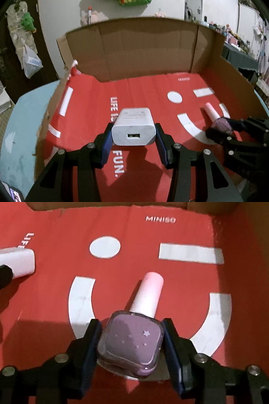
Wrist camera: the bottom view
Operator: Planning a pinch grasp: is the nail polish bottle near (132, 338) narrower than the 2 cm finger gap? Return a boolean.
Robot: False
